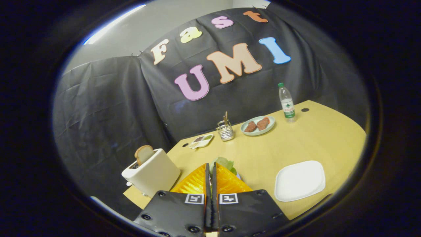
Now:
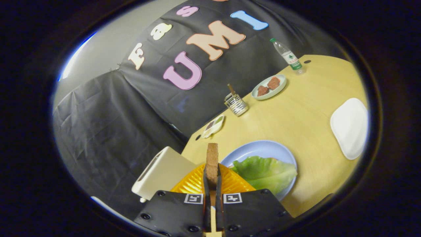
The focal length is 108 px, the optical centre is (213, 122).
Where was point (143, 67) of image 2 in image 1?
[160, 64]
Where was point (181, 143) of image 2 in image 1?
[169, 144]
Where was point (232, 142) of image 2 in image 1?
[208, 160]
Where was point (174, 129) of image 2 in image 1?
[167, 129]
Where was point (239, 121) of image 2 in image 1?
[222, 146]
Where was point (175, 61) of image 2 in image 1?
[190, 71]
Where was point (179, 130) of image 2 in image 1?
[170, 132]
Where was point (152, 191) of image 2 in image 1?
[142, 180]
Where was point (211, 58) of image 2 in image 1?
[222, 80]
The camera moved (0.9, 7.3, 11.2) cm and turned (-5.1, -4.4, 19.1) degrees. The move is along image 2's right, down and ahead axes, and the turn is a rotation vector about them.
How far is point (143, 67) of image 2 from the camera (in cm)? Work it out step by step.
In image 1: (160, 64)
Lens distortion: too large to triangulate
Estimated depth ~ 85.1 cm
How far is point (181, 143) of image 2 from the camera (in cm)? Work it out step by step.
In image 1: (169, 144)
Lens distortion: too large to triangulate
Estimated depth ~ 102.8 cm
